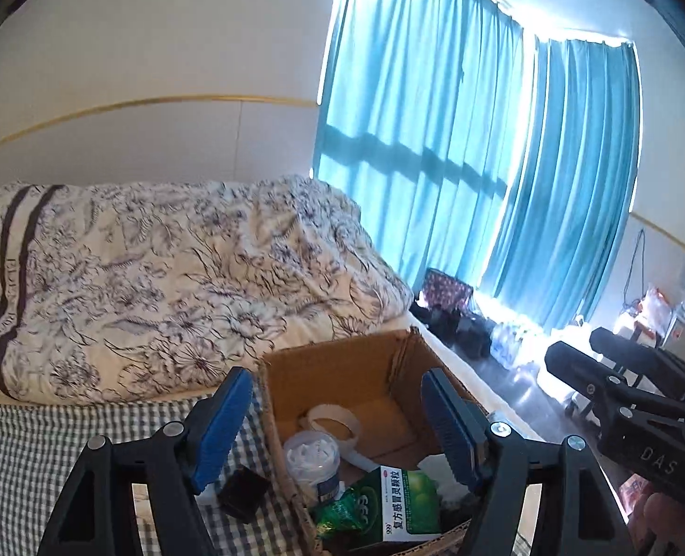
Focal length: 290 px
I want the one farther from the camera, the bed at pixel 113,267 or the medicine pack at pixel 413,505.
The more distant is the bed.

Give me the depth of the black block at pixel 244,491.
Maybe 27.0 cm.

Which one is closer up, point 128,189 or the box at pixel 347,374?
The box at pixel 347,374 is closest.

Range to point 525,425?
42.7 cm from the camera.

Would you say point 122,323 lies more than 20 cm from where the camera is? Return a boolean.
true

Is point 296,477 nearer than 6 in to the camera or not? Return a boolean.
false

